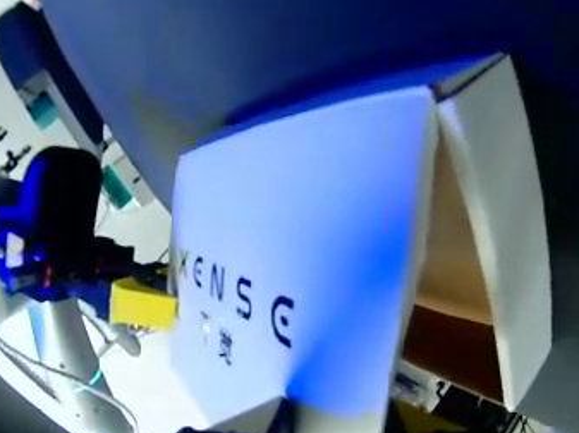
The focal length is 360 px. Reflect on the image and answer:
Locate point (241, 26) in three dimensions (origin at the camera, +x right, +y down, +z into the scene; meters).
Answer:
(-0.026, -0.095, 0.161)

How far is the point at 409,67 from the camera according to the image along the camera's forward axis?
0.363ft

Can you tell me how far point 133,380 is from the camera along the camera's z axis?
2832mm

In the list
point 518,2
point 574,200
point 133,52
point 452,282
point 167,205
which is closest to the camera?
point 518,2

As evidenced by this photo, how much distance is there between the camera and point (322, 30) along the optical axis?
12.8 cm

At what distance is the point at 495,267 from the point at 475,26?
0.069 metres

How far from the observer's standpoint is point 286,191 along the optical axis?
0.121 m

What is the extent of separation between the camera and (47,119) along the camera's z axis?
5.714 ft

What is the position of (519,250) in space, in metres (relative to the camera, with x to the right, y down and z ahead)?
(0.067, 0.008, 0.090)

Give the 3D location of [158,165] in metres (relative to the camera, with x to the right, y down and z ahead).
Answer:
(-0.193, -0.078, 0.507)

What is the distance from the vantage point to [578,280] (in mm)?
103

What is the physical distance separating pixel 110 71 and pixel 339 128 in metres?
0.405

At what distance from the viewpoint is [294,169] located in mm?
117

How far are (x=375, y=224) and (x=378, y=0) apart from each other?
0.076 metres

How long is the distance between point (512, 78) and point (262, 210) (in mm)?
97

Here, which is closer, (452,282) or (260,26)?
(260,26)

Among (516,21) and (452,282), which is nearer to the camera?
(516,21)

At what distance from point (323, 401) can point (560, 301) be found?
108mm

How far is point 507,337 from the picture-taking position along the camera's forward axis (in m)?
0.096

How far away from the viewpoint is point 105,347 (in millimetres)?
1525

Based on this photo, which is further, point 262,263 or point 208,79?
point 208,79

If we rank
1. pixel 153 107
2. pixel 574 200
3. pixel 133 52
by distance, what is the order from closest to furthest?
1. pixel 574 200
2. pixel 133 52
3. pixel 153 107

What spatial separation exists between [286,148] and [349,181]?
0.121ft
